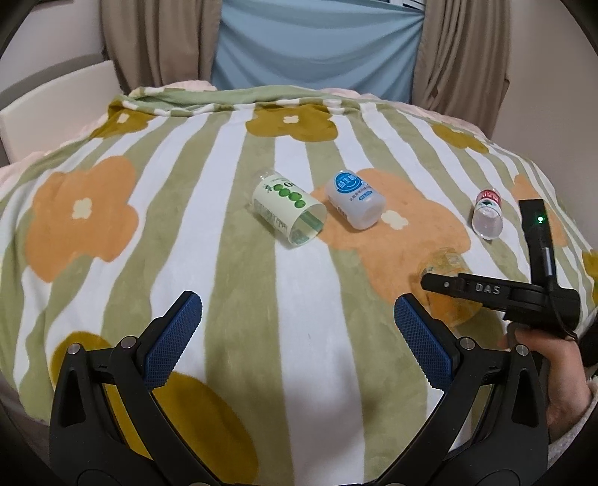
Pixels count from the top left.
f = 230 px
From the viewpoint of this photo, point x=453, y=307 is 0.209 meters away.
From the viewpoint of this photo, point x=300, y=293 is 0.264 meters away.
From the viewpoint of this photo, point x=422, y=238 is 0.342 meters away.
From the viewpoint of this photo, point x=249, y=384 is 0.183 meters away.
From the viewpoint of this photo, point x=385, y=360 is 0.207 meters away.
